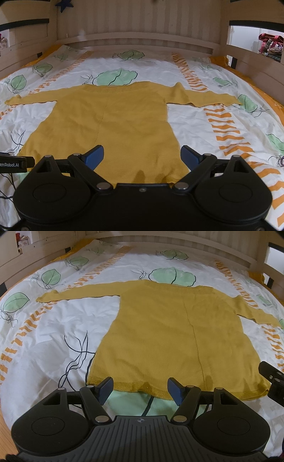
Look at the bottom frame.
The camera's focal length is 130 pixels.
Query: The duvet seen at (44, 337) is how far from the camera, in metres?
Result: 0.244m
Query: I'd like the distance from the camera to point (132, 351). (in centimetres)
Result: 26.1cm
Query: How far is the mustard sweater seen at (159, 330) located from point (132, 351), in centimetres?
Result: 8.5cm
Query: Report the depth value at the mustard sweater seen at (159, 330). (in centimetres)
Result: 30.0cm
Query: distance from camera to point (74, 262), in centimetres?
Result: 63.9cm
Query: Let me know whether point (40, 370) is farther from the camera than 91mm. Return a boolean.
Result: True
